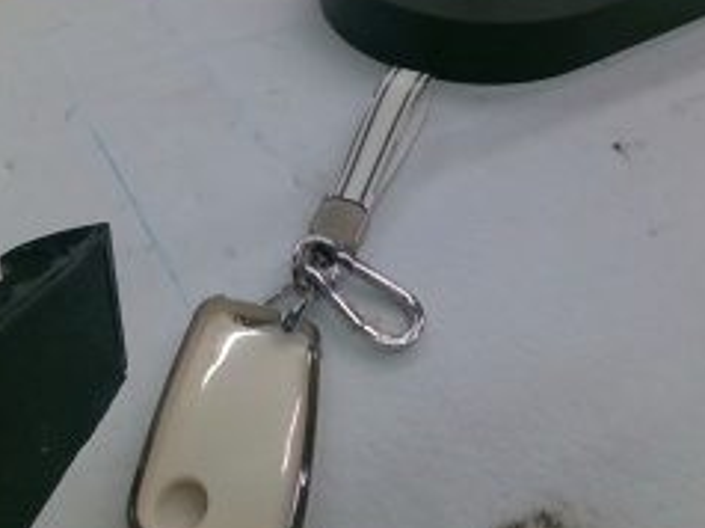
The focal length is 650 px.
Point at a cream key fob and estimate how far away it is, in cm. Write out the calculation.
Location: (220, 490)
Endpoints: (151, 423), (309, 459)
Span in the image = sqrt((309 - 151)**2 + (459 - 423)**2) = 162 px
Real span ~ 4.0 cm
Depth = focal length * real span / span in the image = 650 * 4.0 / 162 = 16.0 cm
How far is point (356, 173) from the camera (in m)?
0.224
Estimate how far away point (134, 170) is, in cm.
23.7
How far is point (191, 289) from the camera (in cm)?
20.1
